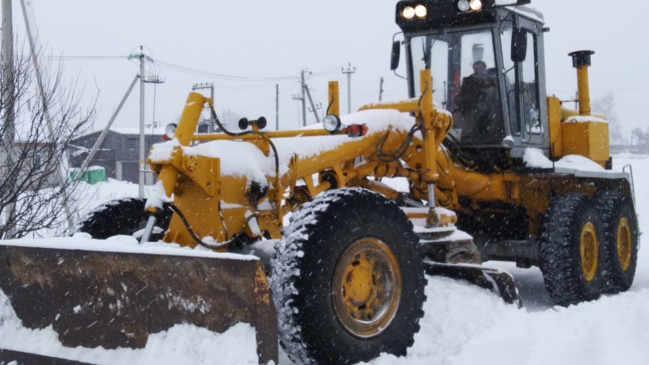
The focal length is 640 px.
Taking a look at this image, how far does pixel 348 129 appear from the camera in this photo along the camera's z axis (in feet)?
15.4

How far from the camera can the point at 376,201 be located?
424 centimetres

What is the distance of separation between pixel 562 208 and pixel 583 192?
57.9 inches

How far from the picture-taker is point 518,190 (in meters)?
6.88

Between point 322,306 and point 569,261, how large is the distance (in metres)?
3.45

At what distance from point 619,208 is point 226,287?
5.57 m

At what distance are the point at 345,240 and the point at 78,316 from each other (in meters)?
1.68

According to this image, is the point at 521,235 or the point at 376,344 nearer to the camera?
the point at 376,344

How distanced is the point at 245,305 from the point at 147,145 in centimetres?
4457

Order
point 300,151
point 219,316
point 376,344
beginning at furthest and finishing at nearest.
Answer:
point 300,151 → point 376,344 → point 219,316

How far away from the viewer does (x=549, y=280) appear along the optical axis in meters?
6.24

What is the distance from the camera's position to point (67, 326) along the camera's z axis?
3879mm

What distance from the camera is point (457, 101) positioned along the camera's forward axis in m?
6.98

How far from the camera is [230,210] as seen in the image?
458 cm

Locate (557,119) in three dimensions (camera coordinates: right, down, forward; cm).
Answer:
(279, -75, 764)

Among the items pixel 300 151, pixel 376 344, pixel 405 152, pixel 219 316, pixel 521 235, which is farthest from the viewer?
pixel 521 235

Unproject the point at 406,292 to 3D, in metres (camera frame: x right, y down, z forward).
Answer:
(0.55, 0.75, 4.32)

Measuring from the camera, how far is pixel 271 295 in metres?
3.35

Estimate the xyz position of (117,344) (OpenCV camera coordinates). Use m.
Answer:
(-1.19, 0.93, 3.68)

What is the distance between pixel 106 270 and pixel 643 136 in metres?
86.9

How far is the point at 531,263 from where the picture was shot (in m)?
6.88

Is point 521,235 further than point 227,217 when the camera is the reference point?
Yes

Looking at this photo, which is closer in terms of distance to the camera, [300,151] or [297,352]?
[297,352]
